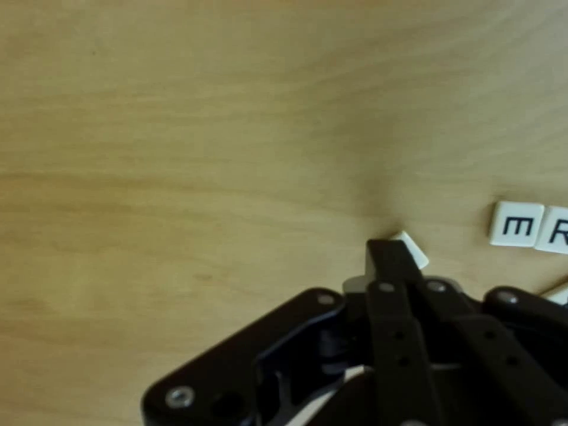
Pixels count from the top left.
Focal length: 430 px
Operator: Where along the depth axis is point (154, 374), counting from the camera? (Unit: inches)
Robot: 8.6 in.
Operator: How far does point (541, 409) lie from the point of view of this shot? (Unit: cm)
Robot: 7.1 cm.
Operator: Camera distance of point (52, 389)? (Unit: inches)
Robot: 9.0 in.
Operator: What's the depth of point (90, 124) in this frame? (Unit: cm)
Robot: 17.3 cm.
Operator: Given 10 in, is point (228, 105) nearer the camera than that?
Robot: Yep.
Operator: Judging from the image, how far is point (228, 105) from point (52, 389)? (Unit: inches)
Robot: 6.8 in.
